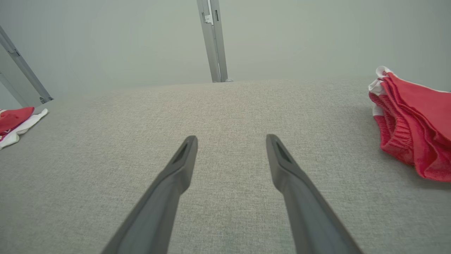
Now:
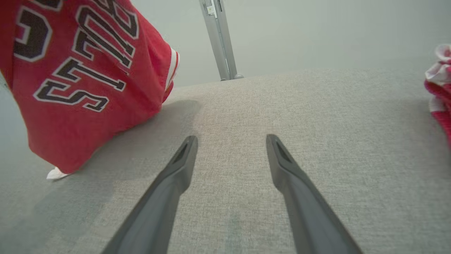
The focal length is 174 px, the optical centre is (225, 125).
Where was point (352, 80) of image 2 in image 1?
[321, 90]
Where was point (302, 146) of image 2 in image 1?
[275, 134]
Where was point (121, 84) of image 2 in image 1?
moved
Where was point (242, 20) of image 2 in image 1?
[236, 30]
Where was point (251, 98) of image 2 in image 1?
[239, 98]
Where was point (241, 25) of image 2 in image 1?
[234, 34]
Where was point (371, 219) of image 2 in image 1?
[317, 182]
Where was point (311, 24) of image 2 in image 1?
[295, 40]
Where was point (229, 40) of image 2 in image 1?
[223, 47]
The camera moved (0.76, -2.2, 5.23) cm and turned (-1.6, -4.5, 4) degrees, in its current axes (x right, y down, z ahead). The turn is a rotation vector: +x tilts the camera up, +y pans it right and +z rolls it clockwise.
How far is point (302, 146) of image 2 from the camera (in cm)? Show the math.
Same point in image 1: (275, 134)
Lens distortion: small
Corrected for the turn = (275, 134) rotated by (1.6, 4.5, -4) degrees = (290, 125)
Parallax in y = 125 - 146 = -21 px
Pixels from centre = 125 - 125 = 0 px
Depth = (focal length × move down - pixels from centre × move ahead) / parallax = (174 × (-2.2) - 0 × 5.23) / (-21) = (-382.8 - 0) / (-21) = -382.8 / (-21) = 18.2 cm
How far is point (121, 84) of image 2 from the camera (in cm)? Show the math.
Same point in image 1: it moved, so can't triangulate
Estimated depth ≈ 21.6 cm
